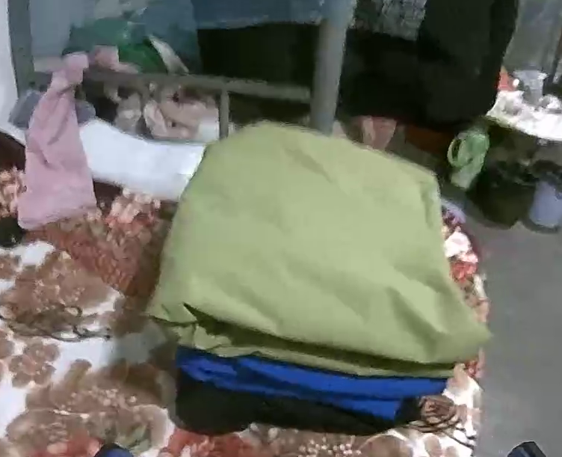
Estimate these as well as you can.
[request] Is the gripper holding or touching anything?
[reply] Nothing that can be seen.
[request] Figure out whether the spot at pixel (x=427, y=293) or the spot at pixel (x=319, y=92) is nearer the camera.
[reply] spot at pixel (x=427, y=293)
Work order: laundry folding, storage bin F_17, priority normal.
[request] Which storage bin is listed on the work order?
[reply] The work order lists storage bin F_17.
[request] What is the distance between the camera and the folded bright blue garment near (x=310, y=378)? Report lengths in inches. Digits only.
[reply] 16.6
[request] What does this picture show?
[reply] It shows a pile of folded cloth items resting on a floral-patterned cover in a cluttered room.
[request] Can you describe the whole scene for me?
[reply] A stack of folded cloth, green over blue over black, sits on a bed or similar surface covered in a brown, red and white floral fabric. A pink cloth hangs from a metal rail behind it, with more fabric bundled nearby. Some containers and a grey floor are visible on the right.
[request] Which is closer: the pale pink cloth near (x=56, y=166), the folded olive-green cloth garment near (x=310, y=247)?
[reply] folded olive-green cloth garment
